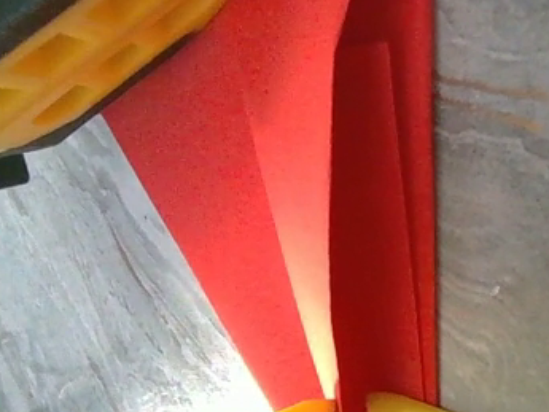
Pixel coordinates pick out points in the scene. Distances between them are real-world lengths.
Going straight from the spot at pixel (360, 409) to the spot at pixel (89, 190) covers 11.4 cm.
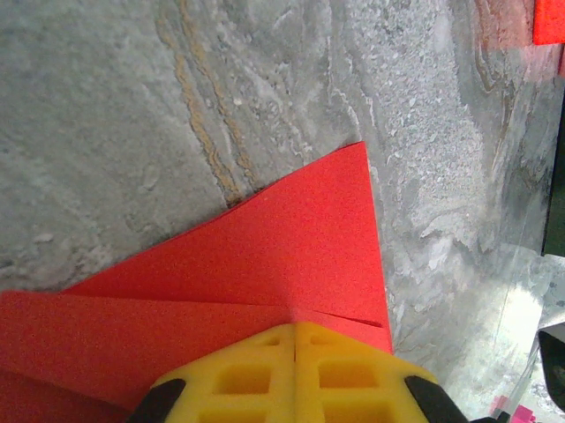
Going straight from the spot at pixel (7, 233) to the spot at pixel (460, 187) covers 16.4 cm.
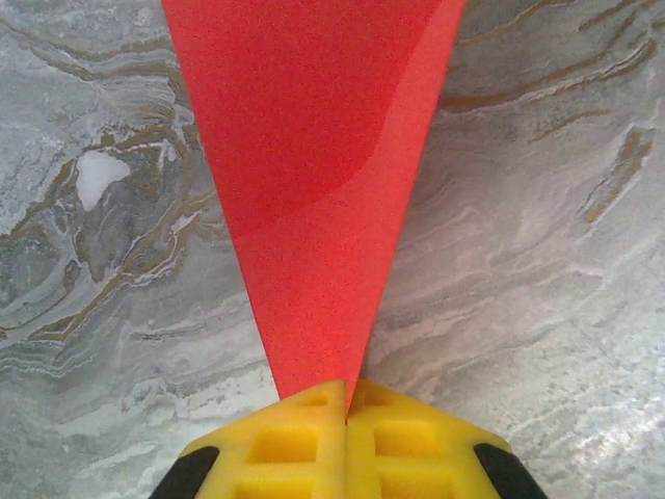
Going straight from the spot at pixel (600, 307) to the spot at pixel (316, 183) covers 7.7 cm.
